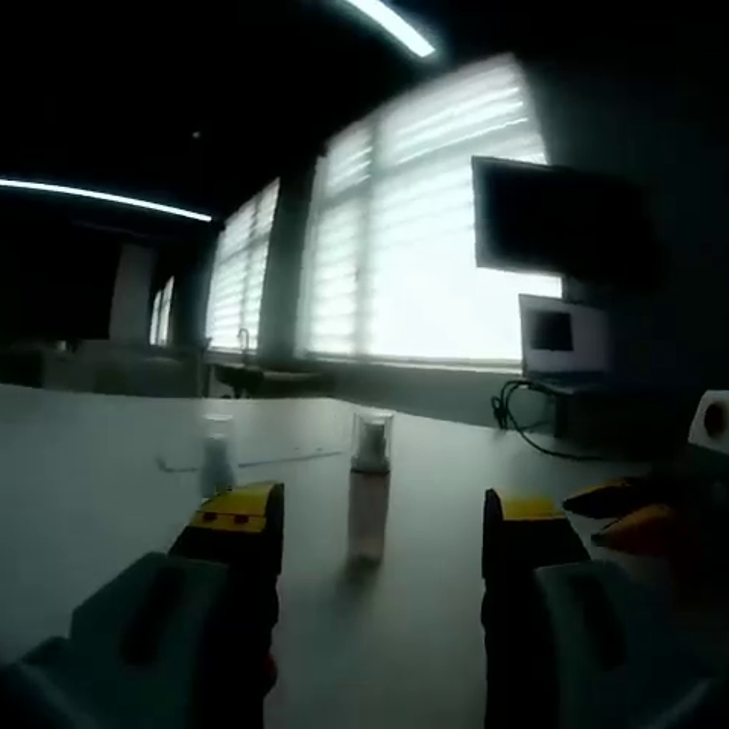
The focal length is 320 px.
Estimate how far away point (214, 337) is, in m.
3.45
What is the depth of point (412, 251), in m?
1.62
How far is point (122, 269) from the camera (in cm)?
356.4
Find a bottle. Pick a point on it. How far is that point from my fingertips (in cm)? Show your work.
Where the fingertips would meet: at (362, 477), depth ≈ 12.4 cm
Bottle: at (371, 426), depth ≈ 22.9 cm
Ahead = object depth − fingertip depth = 22.9 − 12.4 = 10.5 cm
Right of the fingertips ≈ 0.4 cm
Down from the fingertips ≈ 0.3 cm
Straight-line distance = √(ahead² + right² + down²) = √(10.5² + 0.4² + 0.3²) = 10.5 cm
